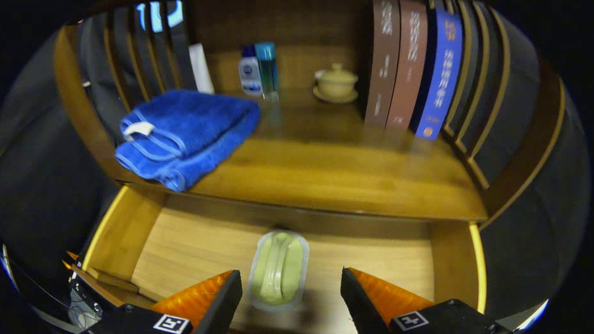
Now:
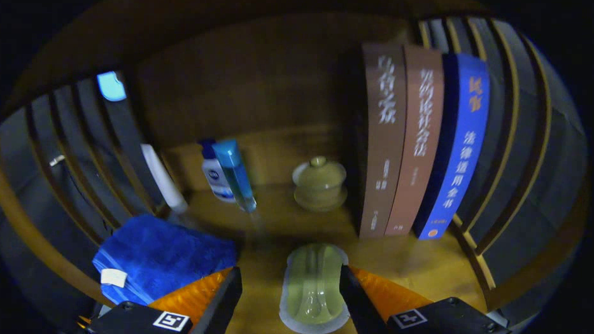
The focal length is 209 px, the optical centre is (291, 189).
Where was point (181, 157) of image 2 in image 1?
[220, 61]
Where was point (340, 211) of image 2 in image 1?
[351, 107]
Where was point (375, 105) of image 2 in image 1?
[378, 24]
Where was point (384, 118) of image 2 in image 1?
[385, 30]
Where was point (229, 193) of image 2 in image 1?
[258, 85]
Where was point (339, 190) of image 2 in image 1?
[351, 89]
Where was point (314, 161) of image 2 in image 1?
[333, 65]
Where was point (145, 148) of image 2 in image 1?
[192, 49]
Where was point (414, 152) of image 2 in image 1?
[407, 56]
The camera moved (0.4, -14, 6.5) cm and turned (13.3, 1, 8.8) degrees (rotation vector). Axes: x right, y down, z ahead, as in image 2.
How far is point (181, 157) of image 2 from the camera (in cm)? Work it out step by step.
Same point in image 1: (220, 61)
Lens distortion: too large to triangulate
Depth by eye ~ 38.0 cm
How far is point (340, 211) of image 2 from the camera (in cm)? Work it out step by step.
Same point in image 1: (351, 107)
Lens distortion: too large to triangulate
Depth by eye ~ 32.3 cm
